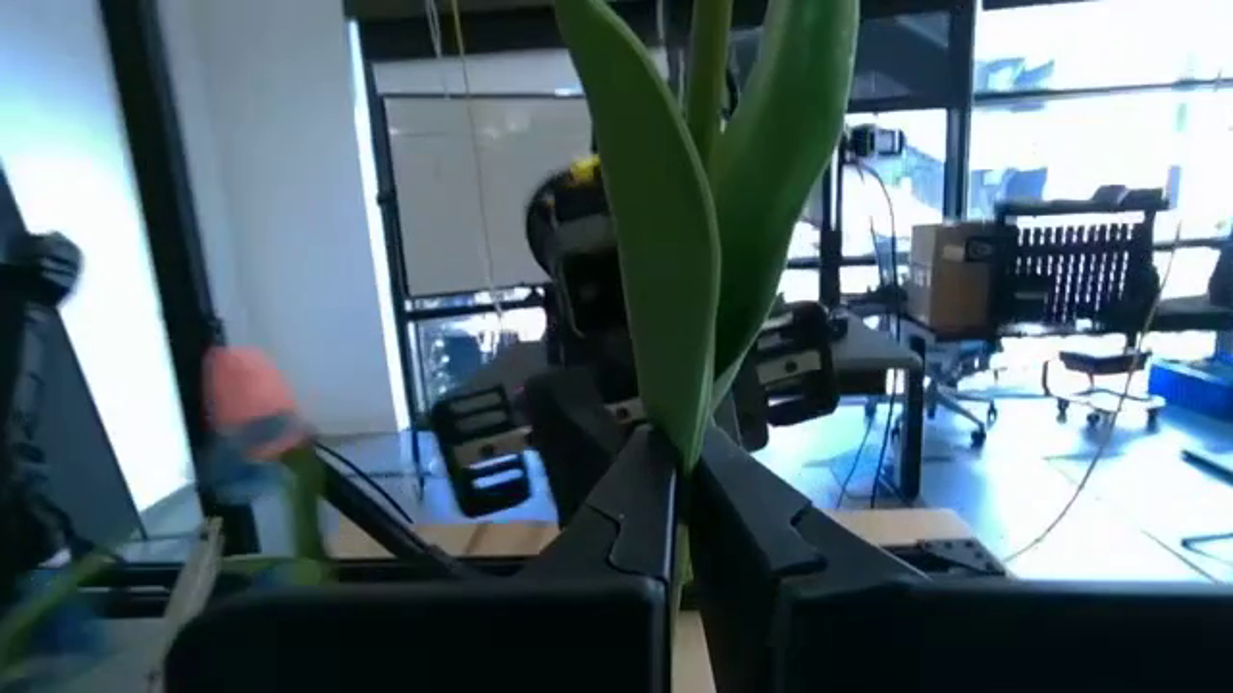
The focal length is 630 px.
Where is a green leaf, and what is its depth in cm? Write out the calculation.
Location: (652, 174)
Edges: (616, 234), (714, 212)
Size in the image = √((714 − 616)² + (234 − 212)²) = 100 px
True size ≈ 1.5 cm
Depth = focal length × true size / size in the image = 630 × 1.5 / 100 = 9.4 cm
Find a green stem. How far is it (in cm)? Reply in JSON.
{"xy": [708, 47], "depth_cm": 9.4}
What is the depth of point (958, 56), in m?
2.689
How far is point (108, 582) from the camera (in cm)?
66.4
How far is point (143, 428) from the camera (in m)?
2.744
